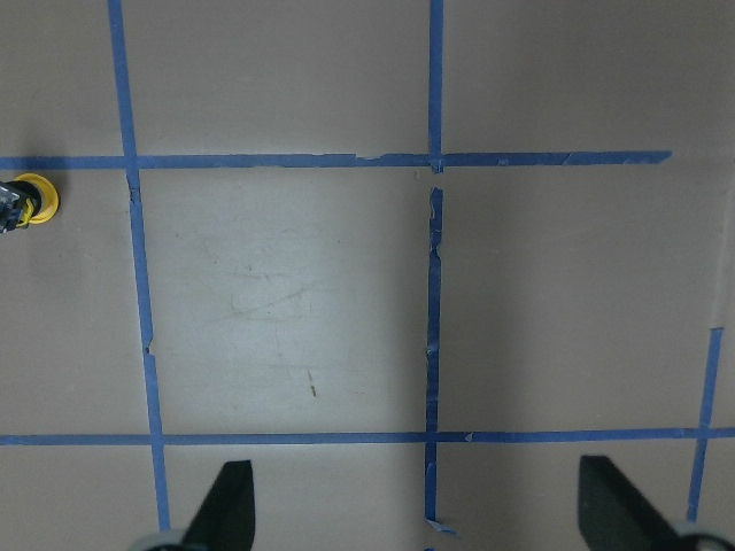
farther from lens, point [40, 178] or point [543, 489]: point [543, 489]
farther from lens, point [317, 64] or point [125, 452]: point [125, 452]
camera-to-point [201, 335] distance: 446 millimetres
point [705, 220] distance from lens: 430 millimetres
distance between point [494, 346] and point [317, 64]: 267 millimetres
